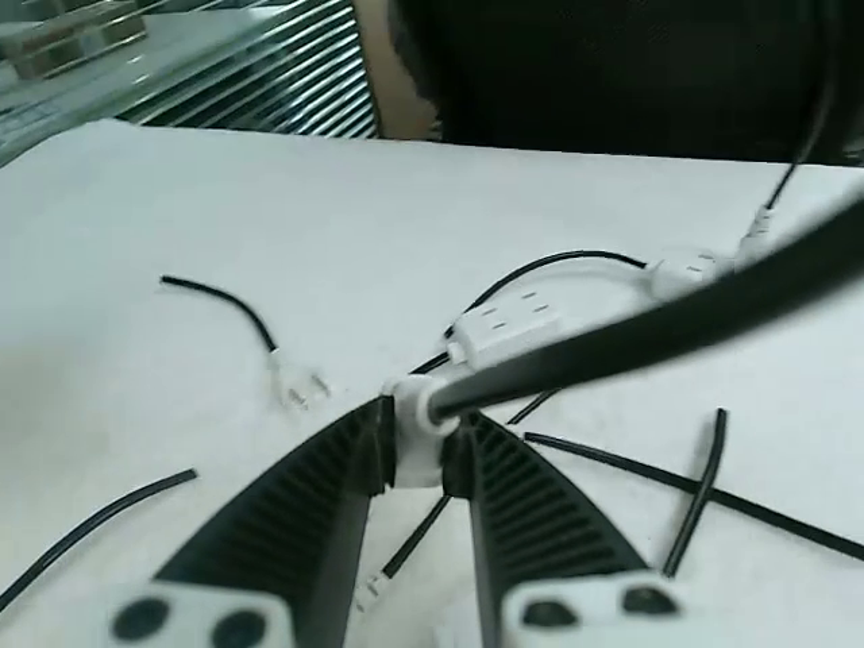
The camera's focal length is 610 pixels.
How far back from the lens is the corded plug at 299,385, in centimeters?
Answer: It's 29.6cm away.
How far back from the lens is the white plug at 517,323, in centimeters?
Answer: It's 29.1cm away.
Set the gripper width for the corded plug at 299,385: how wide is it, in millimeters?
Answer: About 20mm, judging by the image.
